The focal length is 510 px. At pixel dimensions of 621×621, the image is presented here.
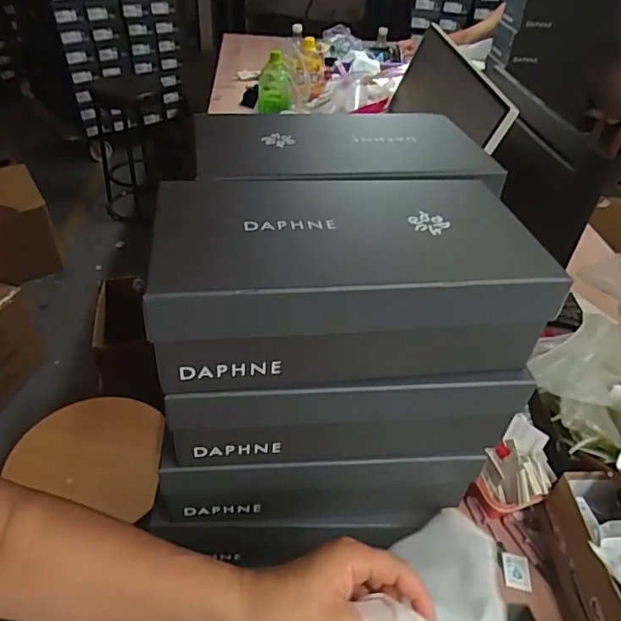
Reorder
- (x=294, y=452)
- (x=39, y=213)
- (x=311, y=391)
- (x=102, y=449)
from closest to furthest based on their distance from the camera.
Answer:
(x=311, y=391)
(x=294, y=452)
(x=102, y=449)
(x=39, y=213)

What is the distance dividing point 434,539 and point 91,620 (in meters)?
0.289

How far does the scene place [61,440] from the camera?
899 millimetres

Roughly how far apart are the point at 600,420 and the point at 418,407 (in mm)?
426

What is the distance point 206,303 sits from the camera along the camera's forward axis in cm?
32.9

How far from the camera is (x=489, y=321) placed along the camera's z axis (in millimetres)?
382

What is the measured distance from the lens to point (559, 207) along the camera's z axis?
3.015ft

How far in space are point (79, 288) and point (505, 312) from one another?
1.890 m

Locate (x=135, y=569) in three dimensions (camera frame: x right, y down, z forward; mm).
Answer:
(-121, 179, 353)

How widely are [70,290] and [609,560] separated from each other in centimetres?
189.4

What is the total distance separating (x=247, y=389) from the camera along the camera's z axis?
0.387 metres

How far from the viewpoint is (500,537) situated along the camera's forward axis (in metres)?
0.723

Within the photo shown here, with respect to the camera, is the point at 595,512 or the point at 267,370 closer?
the point at 267,370

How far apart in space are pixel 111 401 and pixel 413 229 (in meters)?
0.731

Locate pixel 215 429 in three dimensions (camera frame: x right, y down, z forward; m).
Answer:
(-0.076, 0.095, 0.408)

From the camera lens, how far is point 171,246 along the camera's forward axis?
0.482 meters

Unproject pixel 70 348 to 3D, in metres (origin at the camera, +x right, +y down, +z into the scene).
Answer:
(-0.856, 0.134, 1.822)

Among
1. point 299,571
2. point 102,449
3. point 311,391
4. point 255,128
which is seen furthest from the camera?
point 102,449

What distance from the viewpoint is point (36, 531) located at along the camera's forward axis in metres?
0.357

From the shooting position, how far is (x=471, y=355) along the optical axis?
0.407 m

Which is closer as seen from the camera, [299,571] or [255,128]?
[299,571]

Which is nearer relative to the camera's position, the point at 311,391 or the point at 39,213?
the point at 311,391

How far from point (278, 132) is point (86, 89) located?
1.997m
